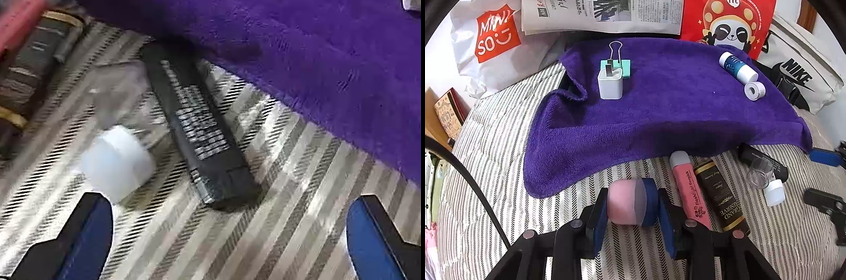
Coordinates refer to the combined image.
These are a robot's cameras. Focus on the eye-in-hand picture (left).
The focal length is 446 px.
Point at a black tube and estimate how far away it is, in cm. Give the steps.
Position in the image: (203, 131)
Endpoints: (172, 138), (221, 114)
Size in the image = √((221 - 172)² + (138 - 114)²) = 55 px
Real size ≈ 2.1 cm
Distance from the camera = focal length · real size / size in the image = 446 · 2.1 / 55 = 17.0 cm
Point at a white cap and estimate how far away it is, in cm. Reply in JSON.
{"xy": [117, 158], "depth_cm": 15.2}
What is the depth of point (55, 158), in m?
0.17
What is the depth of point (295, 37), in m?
0.16
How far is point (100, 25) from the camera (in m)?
0.21
